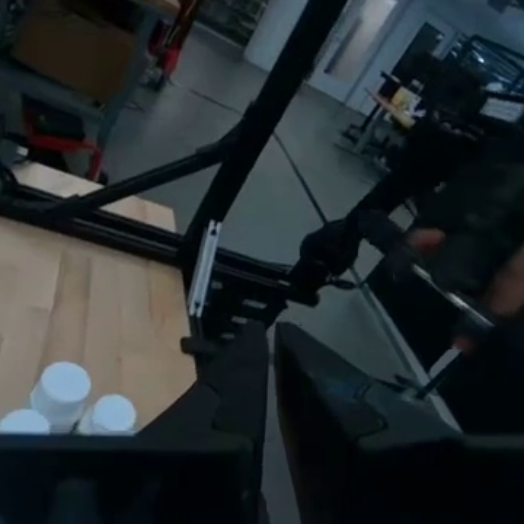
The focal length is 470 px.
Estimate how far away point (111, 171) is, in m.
2.866
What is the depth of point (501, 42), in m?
5.455
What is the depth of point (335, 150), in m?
5.797
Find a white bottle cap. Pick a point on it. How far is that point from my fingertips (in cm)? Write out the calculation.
Where the fingertips would meet: at (276, 348), depth ~ 11.0 cm
White bottle cap: at (21, 421), depth ~ 37.8 cm
Forward = object depth - fingertip depth = 37.8 - 11.0 = 26.8 cm
Right of the fingertips ~ -18.1 cm
Down from the fingertips ~ 10.6 cm
Total distance = sqrt(forward**2 + right**2 + down**2) = sqrt(26.8**2 + (-18.1)**2 + 10.6**2) = 34.0 cm
